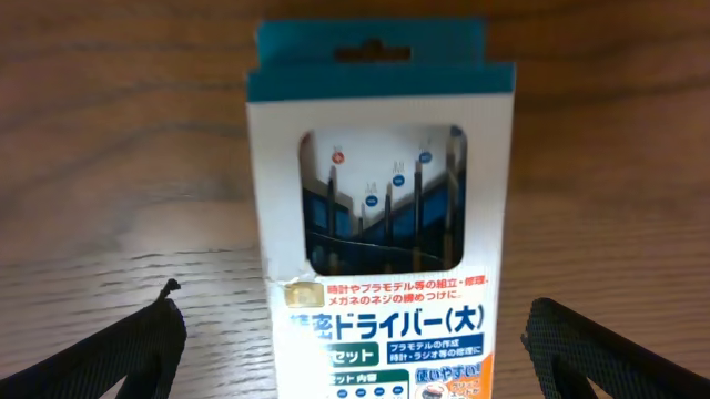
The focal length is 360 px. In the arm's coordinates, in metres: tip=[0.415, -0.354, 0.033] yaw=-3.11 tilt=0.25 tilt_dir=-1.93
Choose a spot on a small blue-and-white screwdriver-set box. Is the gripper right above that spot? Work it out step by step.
Small blue-and-white screwdriver-set box: pixel (381, 104)
Where the gripper would land: (345, 298)
Gap right in the image: about 0.010 m
Gap up in the image: about 0.059 m
Image right, in the arm's axes = (cos(yaw), sin(yaw)) = (cos(-3.11), sin(-3.11)) = (-1.000, -0.032)
Image up, in the arm's axes = (-sin(yaw), cos(yaw)) = (0.032, -1.000)
Move = gap right * image right + gap up * image up = 0.010 * (-1.000, -0.032) + 0.059 * (0.032, -1.000) = (-0.008, -0.059) m
Goal = tip + move = (0.415, -0.354) + (-0.008, -0.059) = (0.407, -0.413) m
Length of the move = sqrt((-0.008)^2 + (-0.059)^2) = 0.060 m
Lined up (within 0.02 m)? 0.060 >= 0.02, so no
